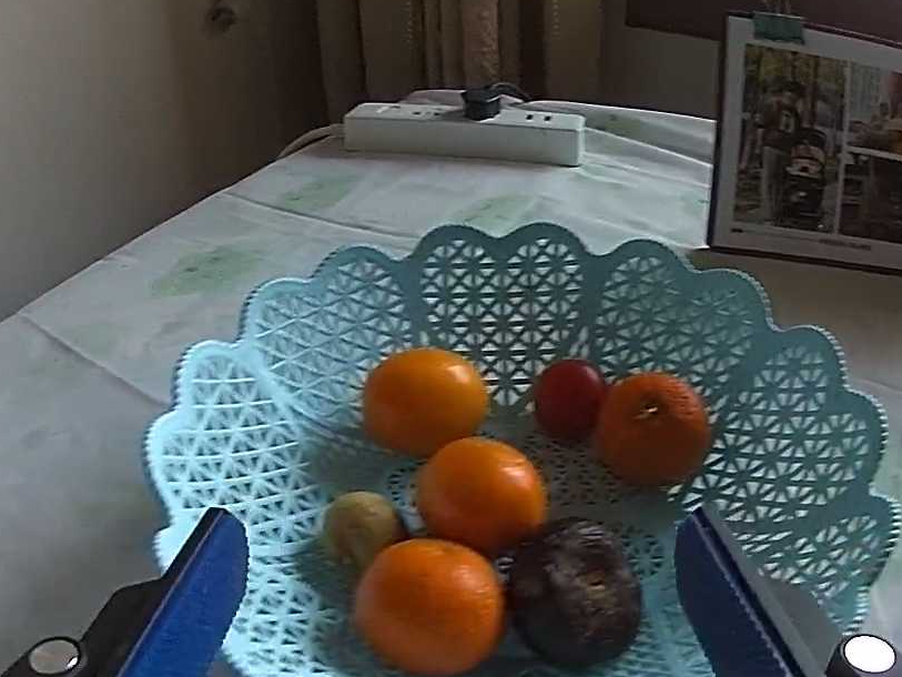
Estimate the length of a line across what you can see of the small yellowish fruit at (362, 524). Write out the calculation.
Physical size ≈ 2.4 cm
Edge pixels: (330, 555), (389, 499)
Apparent size = √((389 - 330)² + (555 - 499)²) = 81 px
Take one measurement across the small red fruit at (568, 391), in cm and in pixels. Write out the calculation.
Physical size ≈ 3.1 cm
Edge pixels: (552, 439), (579, 360)
Apparent size = √((579 - 552)² + (439 - 360)²) = 83 px
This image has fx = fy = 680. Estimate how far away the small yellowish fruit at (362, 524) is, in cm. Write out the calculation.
Distance from the camera = focal length · physical size / apparent size = 680 · 2.4 / 81 = 20.1 cm
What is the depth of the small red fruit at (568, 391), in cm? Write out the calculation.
Distance from the camera = focal length · physical size / apparent size = 680 · 3.1 / 83 = 25.4 cm
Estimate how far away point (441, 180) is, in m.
0.467
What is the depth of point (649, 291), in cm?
26.4
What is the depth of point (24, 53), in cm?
52.5
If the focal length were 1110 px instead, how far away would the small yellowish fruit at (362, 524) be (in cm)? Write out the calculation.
Distance from the camera = focal length · physical size / apparent size = 1110 · 2.4 / 81 = 32.9 cm
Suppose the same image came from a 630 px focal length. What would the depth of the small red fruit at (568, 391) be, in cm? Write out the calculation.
Distance from the camera = focal length · physical size / apparent size = 630 · 3.1 / 83 = 23.5 cm
